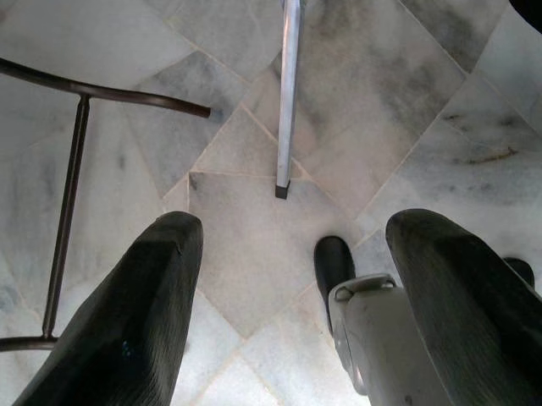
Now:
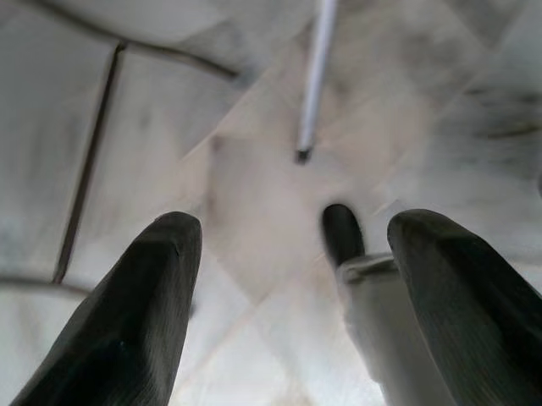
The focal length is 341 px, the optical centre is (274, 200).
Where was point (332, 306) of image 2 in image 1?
[319, 337]
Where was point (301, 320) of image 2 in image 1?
[289, 352]
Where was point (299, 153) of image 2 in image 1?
[279, 187]
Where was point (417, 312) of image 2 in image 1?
on the gripper
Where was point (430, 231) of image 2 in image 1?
on the gripper
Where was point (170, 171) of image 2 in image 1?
[151, 209]
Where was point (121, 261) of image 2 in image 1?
on the gripper
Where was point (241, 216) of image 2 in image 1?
[225, 252]
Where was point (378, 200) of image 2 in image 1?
[360, 231]
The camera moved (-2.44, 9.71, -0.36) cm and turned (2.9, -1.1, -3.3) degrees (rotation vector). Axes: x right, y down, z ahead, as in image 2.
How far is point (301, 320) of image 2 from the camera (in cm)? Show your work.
In image 1: (289, 352)
Lens distortion: small
Without the rotation = (289, 352) rotated by (-2.9, 1.1, 3.3) degrees = (287, 374)
Shift in y = 374 - 320 = 54 px
Pixels from centre = 374 - 200 = 174 px
Depth = (focal length · move down - pixels from centre · move ahead) / shift = (341 · 9.71 - 174 · (-0.36)) / 54 = (3311.11 - (-62.64)) / 54 = 3373.75 / 54 = 62.5 cm
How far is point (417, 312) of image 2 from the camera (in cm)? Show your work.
In image 1: it moves with the camera, so can't triangulate
Depth by eye ≈ 8.7 cm
